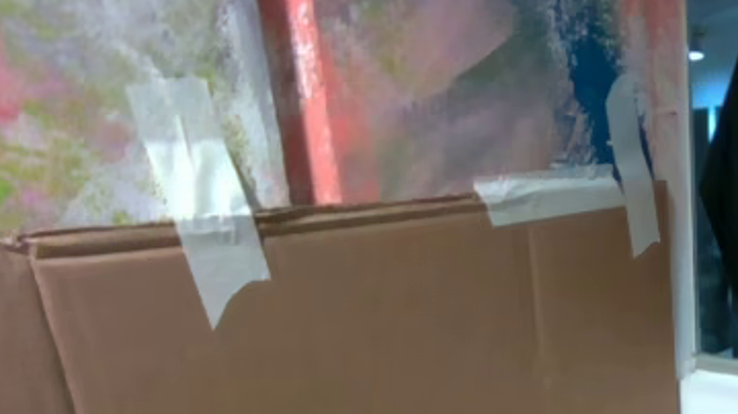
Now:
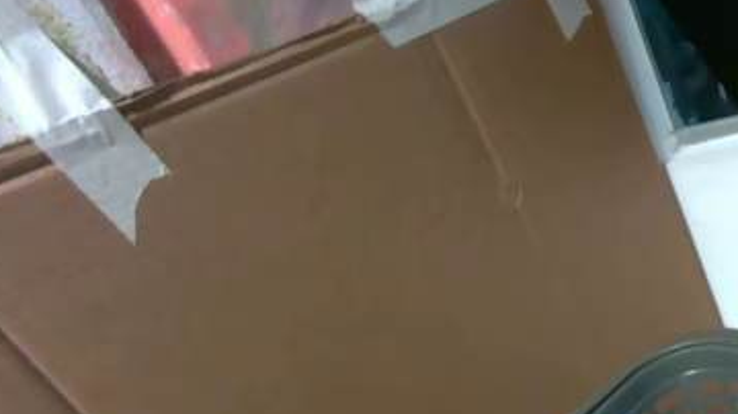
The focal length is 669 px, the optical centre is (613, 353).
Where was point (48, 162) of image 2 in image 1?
[177, 245]
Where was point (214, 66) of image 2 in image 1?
[344, 203]
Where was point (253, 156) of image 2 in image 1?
[343, 283]
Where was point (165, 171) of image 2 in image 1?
[266, 276]
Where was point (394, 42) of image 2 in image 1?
[495, 222]
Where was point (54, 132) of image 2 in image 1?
[195, 222]
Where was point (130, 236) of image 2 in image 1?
[212, 321]
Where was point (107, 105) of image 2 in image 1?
[247, 212]
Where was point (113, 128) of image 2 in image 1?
[243, 231]
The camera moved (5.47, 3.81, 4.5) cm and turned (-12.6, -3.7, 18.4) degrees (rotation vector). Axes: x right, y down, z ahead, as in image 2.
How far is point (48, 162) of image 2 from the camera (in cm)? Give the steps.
Same point in image 1: (177, 245)
Lens distortion: too large to triangulate
Depth by eye ≈ 39.7 cm
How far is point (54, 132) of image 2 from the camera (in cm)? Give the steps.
Same point in image 1: (195, 222)
Lens distortion: too large to triangulate
Depth by eye ≈ 39.8 cm
